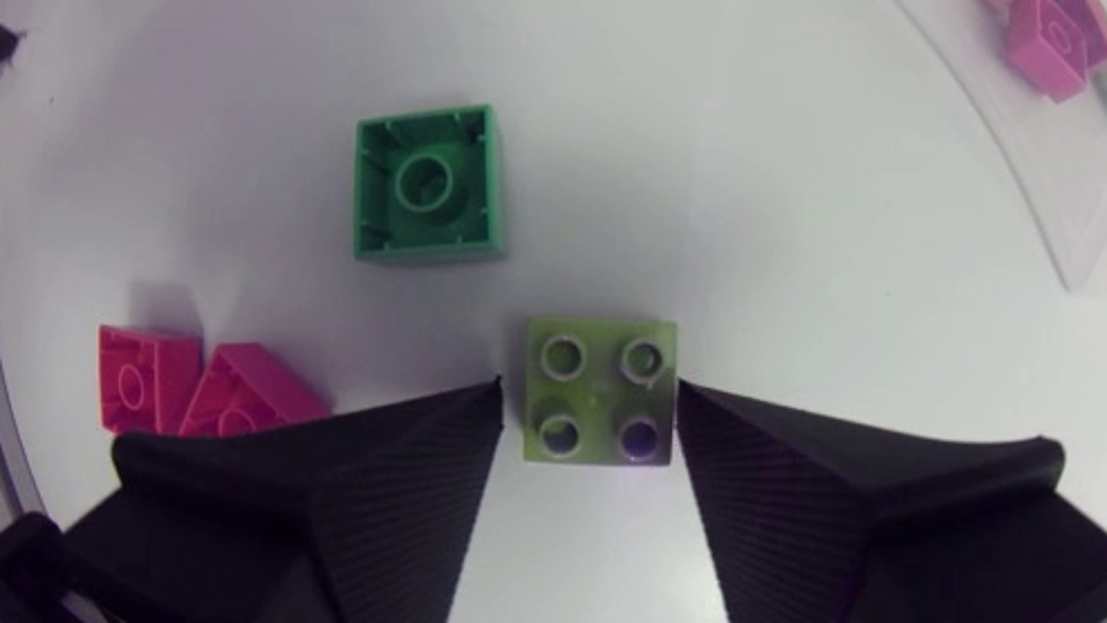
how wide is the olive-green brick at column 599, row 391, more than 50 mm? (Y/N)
N.

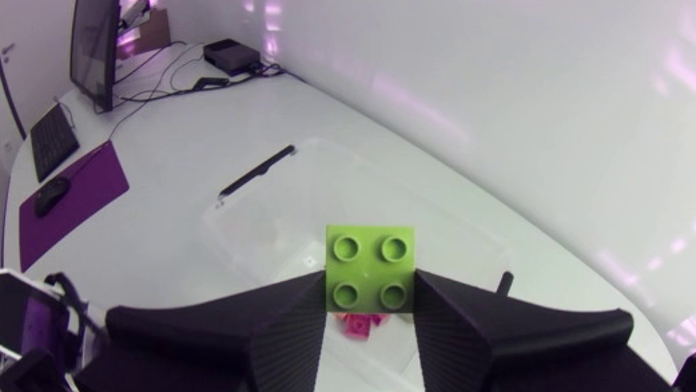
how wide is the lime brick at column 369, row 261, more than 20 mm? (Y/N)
Y.

